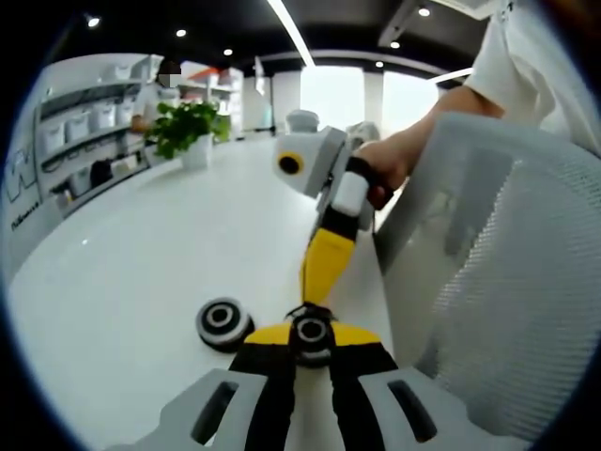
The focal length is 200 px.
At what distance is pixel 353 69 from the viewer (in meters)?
3.620

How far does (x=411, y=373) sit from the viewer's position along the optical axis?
0.164 feet

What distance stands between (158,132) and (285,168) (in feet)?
2.336

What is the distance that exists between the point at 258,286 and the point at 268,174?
406 mm

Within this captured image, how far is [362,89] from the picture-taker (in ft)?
12.637

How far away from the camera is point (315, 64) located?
3.695 m

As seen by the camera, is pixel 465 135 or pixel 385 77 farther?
pixel 385 77

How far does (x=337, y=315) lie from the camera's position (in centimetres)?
15.1

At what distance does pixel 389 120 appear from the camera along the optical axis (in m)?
4.100

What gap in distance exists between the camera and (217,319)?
12.3 centimetres

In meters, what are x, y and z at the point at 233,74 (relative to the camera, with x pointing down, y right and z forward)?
(-3.393, -1.596, 3.166)

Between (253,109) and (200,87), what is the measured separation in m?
1.996

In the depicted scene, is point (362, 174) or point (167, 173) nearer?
point (362, 174)

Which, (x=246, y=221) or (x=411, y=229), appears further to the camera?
(x=246, y=221)

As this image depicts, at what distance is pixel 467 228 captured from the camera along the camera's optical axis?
0.437 ft

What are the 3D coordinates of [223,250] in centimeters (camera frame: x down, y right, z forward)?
(2.4, -10.2, 22.8)

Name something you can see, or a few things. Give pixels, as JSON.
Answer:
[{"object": "white mesh chair", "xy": [498, 272]}]

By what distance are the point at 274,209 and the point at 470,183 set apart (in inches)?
10.98
